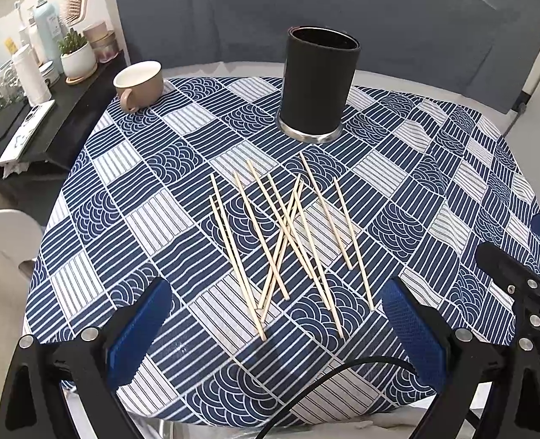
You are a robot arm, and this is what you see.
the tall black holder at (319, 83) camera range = 31.7 centimetres
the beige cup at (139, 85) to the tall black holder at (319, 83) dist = 31.4 centimetres
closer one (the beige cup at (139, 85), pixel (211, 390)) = Pixel (211, 390)
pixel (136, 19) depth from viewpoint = 40.3 centimetres
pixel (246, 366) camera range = 24.0 centimetres
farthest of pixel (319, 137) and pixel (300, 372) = Pixel (319, 137)
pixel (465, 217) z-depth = 34.9 centimetres
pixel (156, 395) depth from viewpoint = 21.2 centimetres
